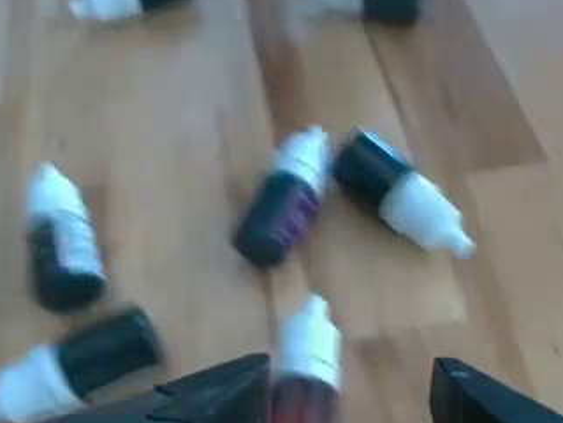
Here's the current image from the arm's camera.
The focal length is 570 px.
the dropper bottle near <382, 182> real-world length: 1.9 in.
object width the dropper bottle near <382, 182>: 0.7 in.
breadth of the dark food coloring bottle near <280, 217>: 0.7 in.
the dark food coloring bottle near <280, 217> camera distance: 6.3 in.
